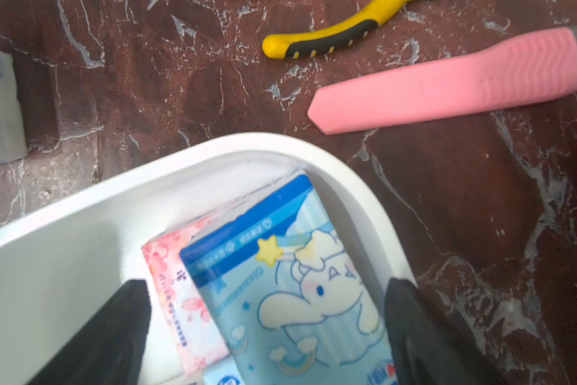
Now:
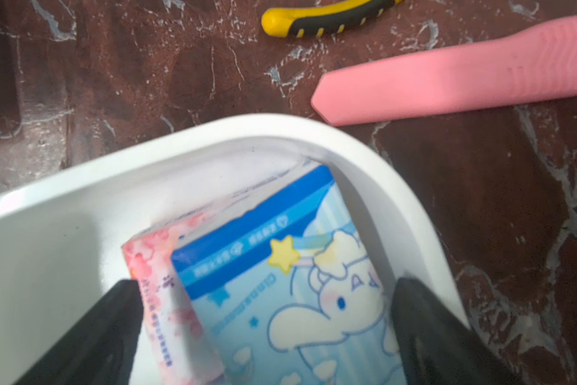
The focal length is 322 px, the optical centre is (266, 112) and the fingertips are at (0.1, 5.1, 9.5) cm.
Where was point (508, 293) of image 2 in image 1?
[490, 281]
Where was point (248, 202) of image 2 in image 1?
[242, 207]
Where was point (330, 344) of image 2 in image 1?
[311, 324]
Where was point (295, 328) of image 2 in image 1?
[280, 311]
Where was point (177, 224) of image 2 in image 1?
[187, 227]
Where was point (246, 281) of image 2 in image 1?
[239, 273]
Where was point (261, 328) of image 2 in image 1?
[252, 310]
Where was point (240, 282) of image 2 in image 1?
[234, 274]
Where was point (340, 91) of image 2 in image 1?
[331, 104]
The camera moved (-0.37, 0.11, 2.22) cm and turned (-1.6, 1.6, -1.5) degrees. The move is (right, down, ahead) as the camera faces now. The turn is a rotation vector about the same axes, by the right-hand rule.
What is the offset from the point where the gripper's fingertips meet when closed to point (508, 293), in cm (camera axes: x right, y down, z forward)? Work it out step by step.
In image 1: (490, 281)
Lens distortion: small
Without the rotation = (490, 281) rotated by (1.6, -1.6, 1.5) degrees = (470, 272)
Shift in x = 470 - 508 = -38 px
Pixels from centre = 470 - 266 = 204 px
Depth = (focal length × move right - pixels from centre × move ahead) / shift = (322 × (-0.37) - 204 × 2.22) / (-38) = (-119.14 - 452.88) / (-38) = -572.02 / (-38) = 15.1 cm
Right of the camera ≈ 11.4 cm
Down from the camera ≈ 7.9 cm
Offset = (right, down, depth) - fingertips = (11.4, 7.9, 15.1) - (0.1, 5.1, 9.5) = (11.3, 2.8, 5.6) cm
If I closed now, would that point be between the fingertips? no
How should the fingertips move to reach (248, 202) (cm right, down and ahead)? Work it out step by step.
In image 1: (242, 207)
Lens distortion: small, but non-square pixels can throw off triangulation
Depth ≈ 9.6 cm
Right of the camera ≈ -0.5 cm
Down from the camera ≈ 2.5 cm
Offset = (right, down, depth) - fingertips = (-0.5, 2.5, 9.6) - (0.1, 5.1, 9.5) = (-0.6, -2.6, 0.1) cm
If I closed now, would that point be between the fingertips? no
